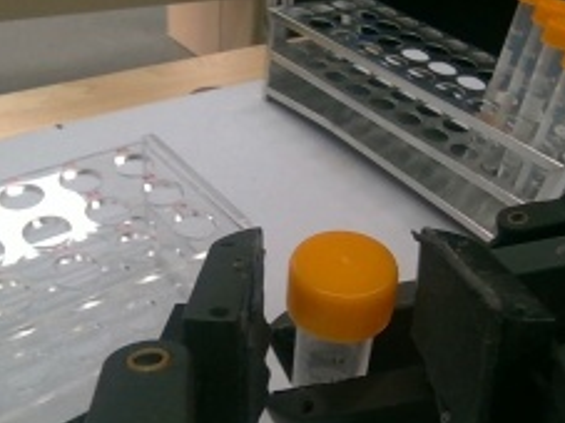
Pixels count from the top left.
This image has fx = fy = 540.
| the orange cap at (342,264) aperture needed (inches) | 0.7 |
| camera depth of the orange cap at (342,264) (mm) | 95 |
